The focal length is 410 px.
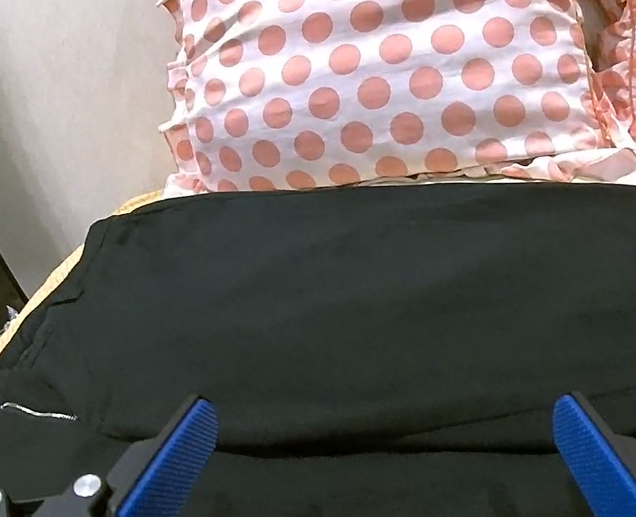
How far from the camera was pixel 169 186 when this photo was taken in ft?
1.630

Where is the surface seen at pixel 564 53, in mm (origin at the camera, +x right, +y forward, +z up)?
(206, 277, 187)

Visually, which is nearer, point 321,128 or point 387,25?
point 387,25

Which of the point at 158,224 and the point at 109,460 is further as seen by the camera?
the point at 158,224

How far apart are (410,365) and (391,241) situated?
0.105 metres

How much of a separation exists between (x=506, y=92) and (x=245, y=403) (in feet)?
0.989

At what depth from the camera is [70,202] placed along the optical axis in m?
0.698

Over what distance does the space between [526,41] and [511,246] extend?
19.7cm

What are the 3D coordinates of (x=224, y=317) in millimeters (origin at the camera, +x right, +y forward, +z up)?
(-56, 235, -34)

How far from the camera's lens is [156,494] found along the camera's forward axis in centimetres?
7.6

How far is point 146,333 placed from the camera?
251 millimetres

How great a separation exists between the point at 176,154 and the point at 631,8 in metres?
0.547

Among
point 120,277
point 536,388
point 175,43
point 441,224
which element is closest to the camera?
point 536,388

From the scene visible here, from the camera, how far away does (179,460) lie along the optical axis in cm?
9.0

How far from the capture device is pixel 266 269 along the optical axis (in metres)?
0.267

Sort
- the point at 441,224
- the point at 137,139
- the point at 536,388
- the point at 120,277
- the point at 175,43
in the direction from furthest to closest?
the point at 137,139 → the point at 175,43 → the point at 120,277 → the point at 441,224 → the point at 536,388

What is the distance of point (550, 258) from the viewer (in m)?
0.206

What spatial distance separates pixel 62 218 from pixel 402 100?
73.4cm

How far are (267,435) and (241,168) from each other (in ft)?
0.965

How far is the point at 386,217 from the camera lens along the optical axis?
0.923 feet

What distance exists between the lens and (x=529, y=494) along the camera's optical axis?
0.116 metres

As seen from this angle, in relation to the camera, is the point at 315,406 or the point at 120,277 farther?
the point at 120,277

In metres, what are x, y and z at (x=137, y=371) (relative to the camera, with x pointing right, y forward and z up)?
(-0.112, 0.224, -0.065)
